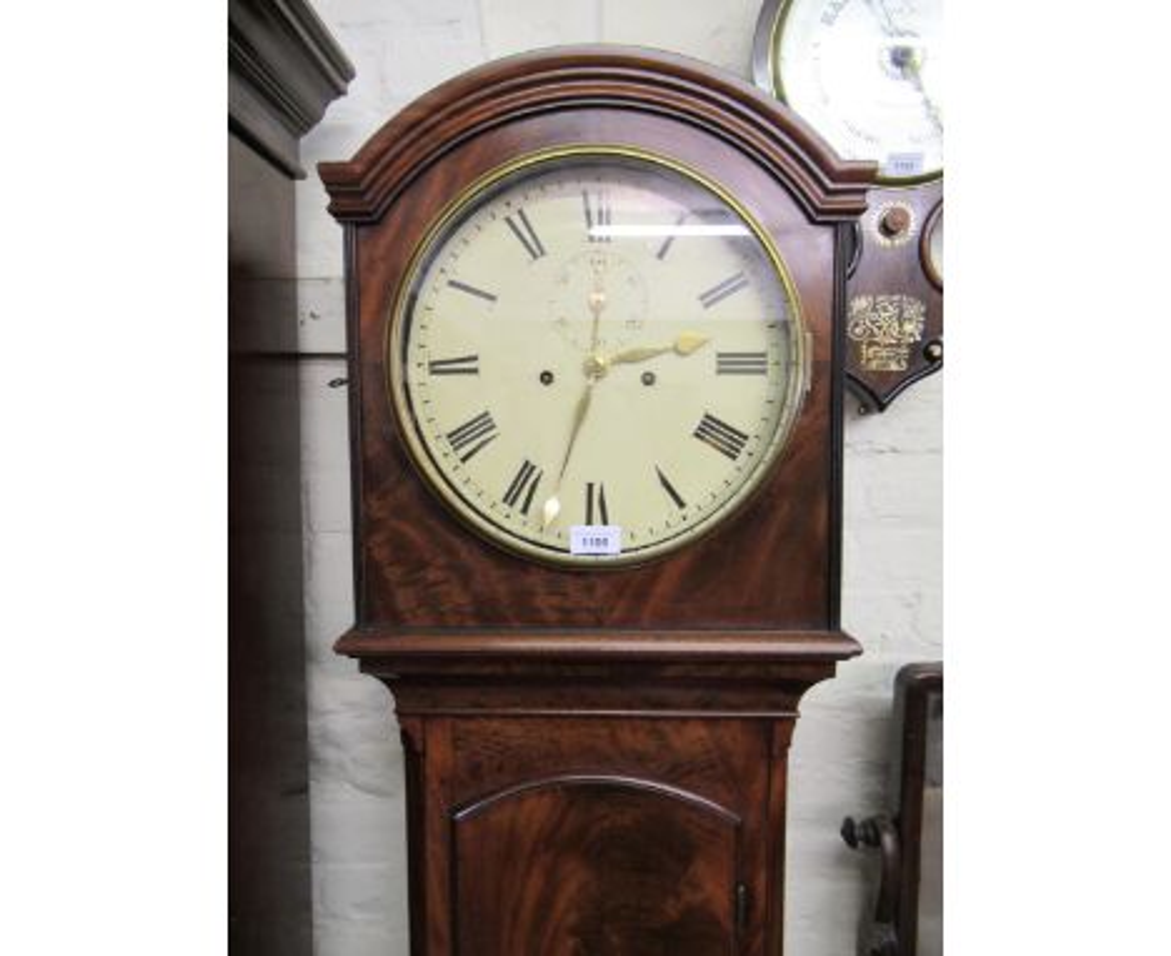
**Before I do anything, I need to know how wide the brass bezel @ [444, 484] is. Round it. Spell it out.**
thirty-five centimetres

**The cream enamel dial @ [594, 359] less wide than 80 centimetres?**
yes

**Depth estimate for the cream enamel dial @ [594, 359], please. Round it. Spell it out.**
ninety-eight centimetres

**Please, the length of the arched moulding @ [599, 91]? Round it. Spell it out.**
forty-five centimetres

